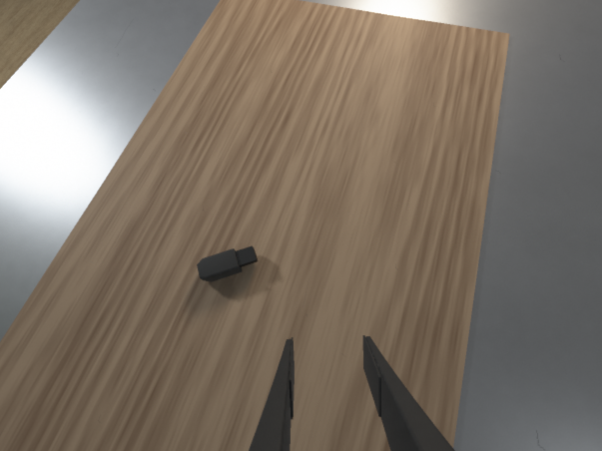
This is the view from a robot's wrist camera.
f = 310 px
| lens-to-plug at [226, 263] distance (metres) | 0.265 |
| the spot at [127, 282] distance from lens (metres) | 0.279 |
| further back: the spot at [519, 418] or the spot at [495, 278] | spot at [495, 278] |
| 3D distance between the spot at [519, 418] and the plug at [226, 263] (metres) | 0.250 |
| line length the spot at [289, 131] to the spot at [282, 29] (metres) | 0.161 |
